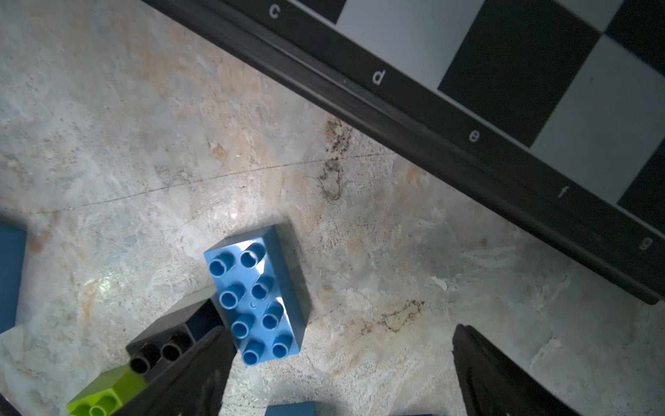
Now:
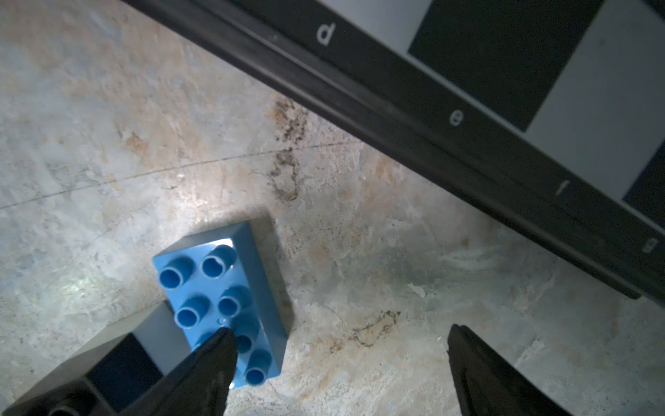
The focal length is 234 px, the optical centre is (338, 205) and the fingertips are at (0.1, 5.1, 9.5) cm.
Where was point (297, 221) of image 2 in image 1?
[339, 217]
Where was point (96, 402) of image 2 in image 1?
[190, 345]
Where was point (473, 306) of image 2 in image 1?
[491, 301]
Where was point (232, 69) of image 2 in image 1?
[296, 96]
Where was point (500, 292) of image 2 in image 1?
[517, 289]
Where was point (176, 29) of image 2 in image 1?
[256, 67]
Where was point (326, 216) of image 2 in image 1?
[363, 214]
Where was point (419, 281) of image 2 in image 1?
[442, 275]
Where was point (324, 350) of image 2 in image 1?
[356, 331]
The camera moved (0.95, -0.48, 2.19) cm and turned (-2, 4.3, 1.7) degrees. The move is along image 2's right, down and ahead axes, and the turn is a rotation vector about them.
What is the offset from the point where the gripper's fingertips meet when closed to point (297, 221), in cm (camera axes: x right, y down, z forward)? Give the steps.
Same point in image 1: (339, 217)
Lens distortion: small
With the camera's turn undone = (339, 217) rotated by (2, -4.3, -1.7) degrees = (322, 209)
Disparity in x = 322 - 297 = 25 px
Pixels from centre = 322 - 338 = -16 px
Depth = (focal length · move right - pixels from centre · move ahead) / disparity = (234 · 0.95 - (-16) · 2.19) / 25 = (222.3 - (-35.04)) / 25 = 257.34 / 25 = 10.3 cm
Right of the camera = (x - centre x) · depth / focal length = (297 - 338) · 10.3 / 234 = -1.8 cm
Down from the camera = (y - centre y) · depth / focal length = (221 - 205) · 10.3 / 234 = 0.7 cm
Offset = (right, down, depth) - fingertips = (-1.8, 0.7, 10.3) - (0.1, 5.1, 9.5) = (-1.9, -4.4, 0.8) cm
Between the fingers? no
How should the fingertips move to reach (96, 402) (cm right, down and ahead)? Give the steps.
Same point in image 1: (190, 345)
Lens distortion: small
With the camera's turn undone = (190, 345) rotated by (2, -4.3, -1.7) degrees = (172, 346)
Disparity in x = 172 - 96 = 76 px
Pixels from centre = 172 - 338 = -166 px
Depth = (focal length · move right - pixels from centre · move ahead) / disparity = (234 · 0.95 - (-166) · 2.19) / 76 = (222.3 - (-363.54)) / 76 = 585.84 / 76 = 7.7 cm
Right of the camera ≈ -8.0 cm
Down from the camera ≈ 6.1 cm
Offset = (right, down, depth) - fingertips = (-8.0, 6.1, 7.7) - (0.1, 5.1, 9.5) = (-8.1, 1.0, -1.8) cm
Between the fingers? no
